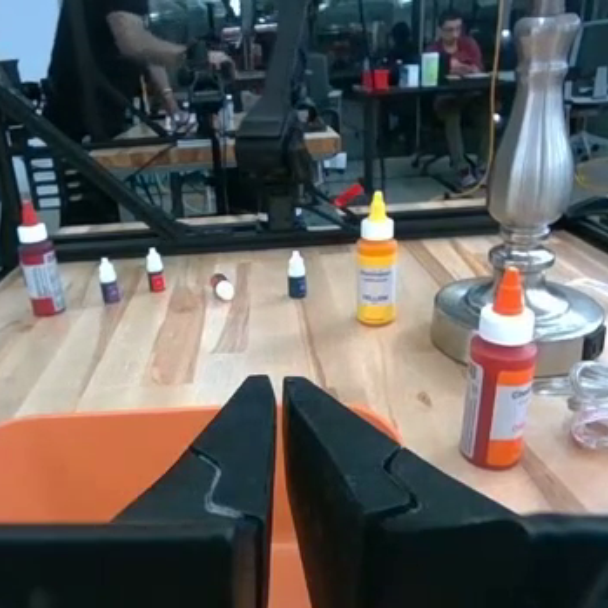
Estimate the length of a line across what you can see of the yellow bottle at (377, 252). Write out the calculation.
Actual size ~ 11.8 cm
Edge pixels: (377, 192), (377, 324)
Size in the image = 324 - 192 = 132 px
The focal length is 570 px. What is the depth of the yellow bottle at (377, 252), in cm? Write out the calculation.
Depth = focal length * actual size / size in the image = 570 * 11.8 / 132 = 51.0 cm
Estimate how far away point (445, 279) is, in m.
0.607
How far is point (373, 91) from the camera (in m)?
3.306
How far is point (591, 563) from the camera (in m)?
0.036
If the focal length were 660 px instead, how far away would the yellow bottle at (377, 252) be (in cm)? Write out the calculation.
Depth = focal length * actual size / size in the image = 660 * 11.8 / 132 = 59.0 cm
